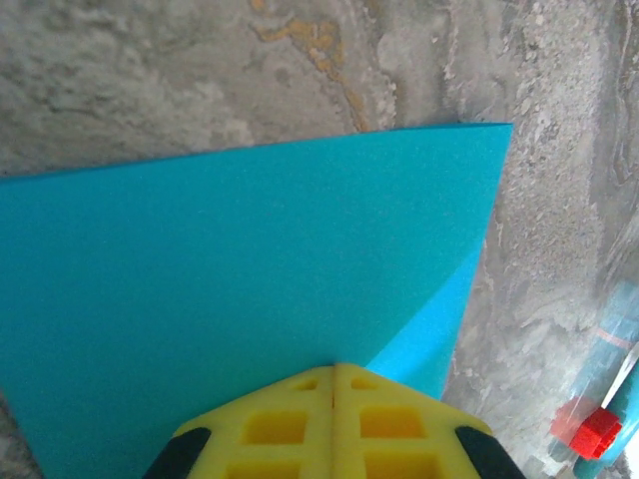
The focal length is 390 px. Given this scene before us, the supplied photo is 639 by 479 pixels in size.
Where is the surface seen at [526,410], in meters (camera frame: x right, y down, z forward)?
(0.119, 0.101, 0.229)

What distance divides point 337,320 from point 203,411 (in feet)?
0.102

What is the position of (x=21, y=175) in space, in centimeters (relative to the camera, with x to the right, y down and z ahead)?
(-3.3, -0.7, 4.3)

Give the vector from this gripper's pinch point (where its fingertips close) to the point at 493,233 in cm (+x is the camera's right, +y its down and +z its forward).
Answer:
(4.8, -3.7, 2.2)

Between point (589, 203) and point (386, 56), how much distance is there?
0.130 m

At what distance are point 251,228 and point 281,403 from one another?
1.31 inches

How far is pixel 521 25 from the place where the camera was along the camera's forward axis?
0.085 m

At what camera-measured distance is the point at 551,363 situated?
8.61 inches

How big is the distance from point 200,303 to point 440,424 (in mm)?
43

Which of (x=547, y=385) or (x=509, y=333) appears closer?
(x=509, y=333)

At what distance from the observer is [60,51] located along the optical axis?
0.040m

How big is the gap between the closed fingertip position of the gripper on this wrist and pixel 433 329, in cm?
3.6

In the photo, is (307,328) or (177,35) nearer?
(177,35)

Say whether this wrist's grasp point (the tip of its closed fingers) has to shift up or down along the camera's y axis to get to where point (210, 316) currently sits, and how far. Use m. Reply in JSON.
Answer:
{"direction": "up", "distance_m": 0.023}

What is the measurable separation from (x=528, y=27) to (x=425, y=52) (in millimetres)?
34

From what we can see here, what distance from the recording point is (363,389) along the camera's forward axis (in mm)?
76

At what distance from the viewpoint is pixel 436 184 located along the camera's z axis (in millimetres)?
85

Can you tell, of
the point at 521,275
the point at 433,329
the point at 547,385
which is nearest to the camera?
the point at 433,329

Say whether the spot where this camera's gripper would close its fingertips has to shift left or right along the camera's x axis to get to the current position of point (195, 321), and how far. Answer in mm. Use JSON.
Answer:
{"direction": "left", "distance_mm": 22}

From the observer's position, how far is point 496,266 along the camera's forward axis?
4.92 inches

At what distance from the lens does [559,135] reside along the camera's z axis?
115 mm

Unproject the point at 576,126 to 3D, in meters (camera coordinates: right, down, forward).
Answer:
(0.078, -0.035, 0.120)

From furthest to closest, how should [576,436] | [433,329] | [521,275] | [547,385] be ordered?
[576,436]
[547,385]
[521,275]
[433,329]

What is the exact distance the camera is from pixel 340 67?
0.202 ft

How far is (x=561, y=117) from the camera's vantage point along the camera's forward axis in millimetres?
112

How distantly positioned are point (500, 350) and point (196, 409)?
0.131 meters

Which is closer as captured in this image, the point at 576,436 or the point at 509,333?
the point at 509,333
